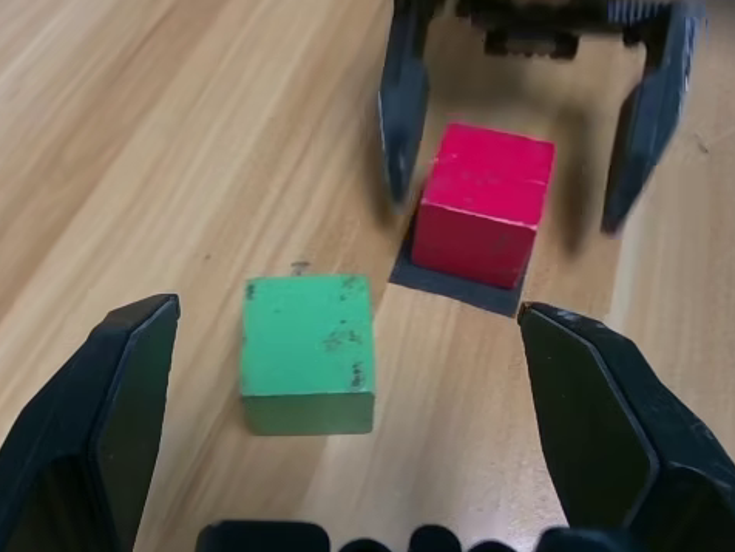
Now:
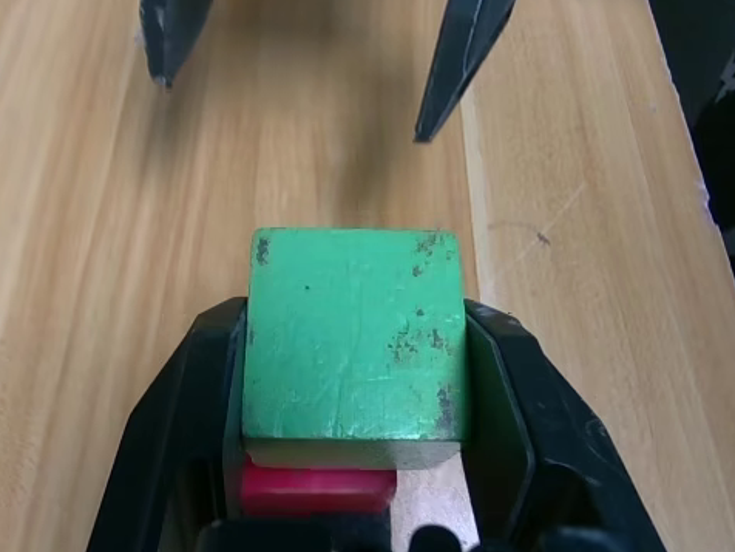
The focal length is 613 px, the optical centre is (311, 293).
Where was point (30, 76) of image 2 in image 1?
out of view
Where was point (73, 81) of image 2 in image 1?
out of view
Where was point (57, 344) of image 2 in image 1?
[302, 143]
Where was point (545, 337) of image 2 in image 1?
[683, 216]
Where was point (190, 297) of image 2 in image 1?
hidden
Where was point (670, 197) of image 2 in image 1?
out of view
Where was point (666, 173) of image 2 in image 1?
out of view
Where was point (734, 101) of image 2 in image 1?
out of view
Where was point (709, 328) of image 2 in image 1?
out of view
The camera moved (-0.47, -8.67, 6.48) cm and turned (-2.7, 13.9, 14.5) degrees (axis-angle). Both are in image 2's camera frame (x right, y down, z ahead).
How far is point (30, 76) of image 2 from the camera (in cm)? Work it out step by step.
Match in image 1: out of view, so can't triangulate
Depth: about 25.8 cm
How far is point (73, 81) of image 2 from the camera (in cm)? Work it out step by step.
Match in image 1: out of view, so can't triangulate
Depth: about 25.7 cm
